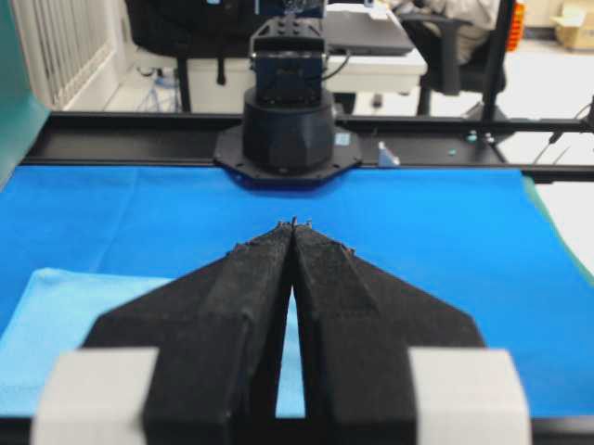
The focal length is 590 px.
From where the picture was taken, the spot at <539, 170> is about 69.9 centimeters away.
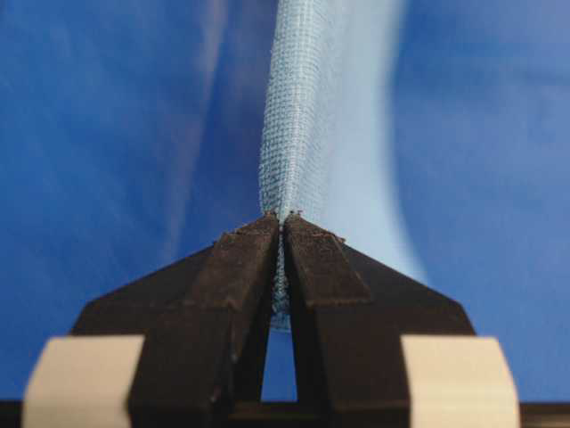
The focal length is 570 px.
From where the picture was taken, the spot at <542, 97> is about 28.6 centimeters away.
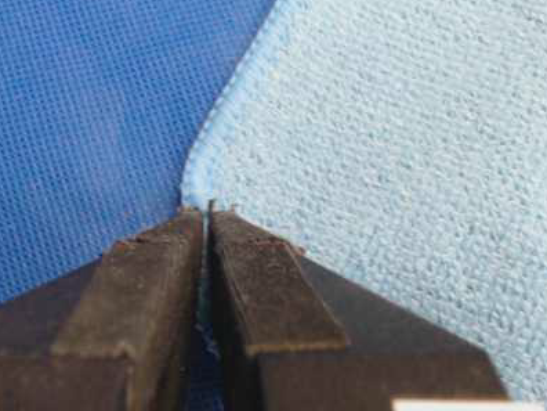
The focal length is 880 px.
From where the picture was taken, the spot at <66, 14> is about 16.5 centimeters away.
